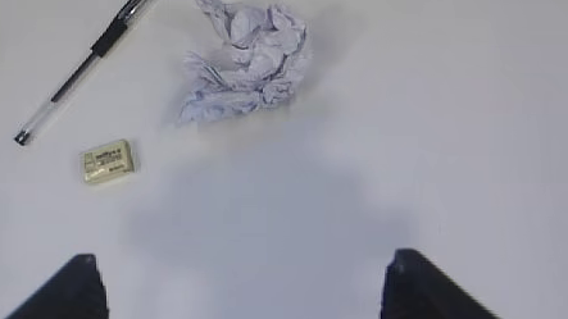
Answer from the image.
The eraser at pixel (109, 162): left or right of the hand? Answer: left
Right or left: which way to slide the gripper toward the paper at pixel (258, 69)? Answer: right
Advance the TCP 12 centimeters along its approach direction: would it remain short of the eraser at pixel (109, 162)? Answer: yes
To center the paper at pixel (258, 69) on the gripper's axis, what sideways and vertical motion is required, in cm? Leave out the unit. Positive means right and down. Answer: [1.7, 5.1]
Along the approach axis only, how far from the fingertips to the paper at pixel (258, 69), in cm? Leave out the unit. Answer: 27.8
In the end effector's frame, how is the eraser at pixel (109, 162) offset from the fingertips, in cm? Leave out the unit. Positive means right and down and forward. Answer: [-8.0, 11.1, 27.1]
